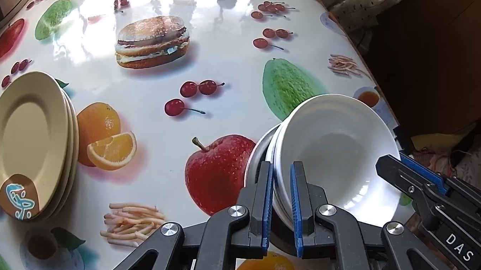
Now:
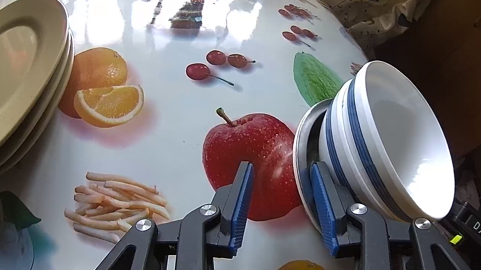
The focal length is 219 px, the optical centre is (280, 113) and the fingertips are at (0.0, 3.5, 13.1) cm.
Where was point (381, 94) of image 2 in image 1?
[316, 128]
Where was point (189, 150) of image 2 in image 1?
[176, 176]
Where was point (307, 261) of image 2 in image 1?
[272, 252]
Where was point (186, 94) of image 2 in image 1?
[167, 130]
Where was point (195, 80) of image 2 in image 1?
[172, 116]
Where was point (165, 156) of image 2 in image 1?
[158, 184]
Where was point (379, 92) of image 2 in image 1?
[314, 126]
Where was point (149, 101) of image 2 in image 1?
[140, 143]
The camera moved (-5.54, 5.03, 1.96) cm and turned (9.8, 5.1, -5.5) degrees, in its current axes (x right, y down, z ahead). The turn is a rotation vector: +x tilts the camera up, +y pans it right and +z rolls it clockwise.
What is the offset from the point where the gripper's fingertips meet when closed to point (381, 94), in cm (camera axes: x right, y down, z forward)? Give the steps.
In image 1: (316, 128)
Lens distortion: too large to triangulate
Depth by eye ≈ 14.7 cm
Right of the camera ≈ 7.3 cm
Down from the camera ≈ -1.4 cm
Offset = (right, down, depth) - fingertips = (7.3, -1.4, 14.7) - (0.0, 3.5, 13.1) = (7.3, -4.9, 1.6) cm
Between the fingers? no
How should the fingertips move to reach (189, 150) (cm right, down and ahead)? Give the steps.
In image 1: (176, 176)
Lens distortion: too large to triangulate
Depth by eye ≈ 13.3 cm
Right of the camera ≈ -5.9 cm
Down from the camera ≈ 2.4 cm
Offset = (right, down, depth) - fingertips = (-5.9, 2.4, 13.3) - (0.0, 3.5, 13.1) = (-5.9, -1.1, 0.2) cm
Between the fingers? no
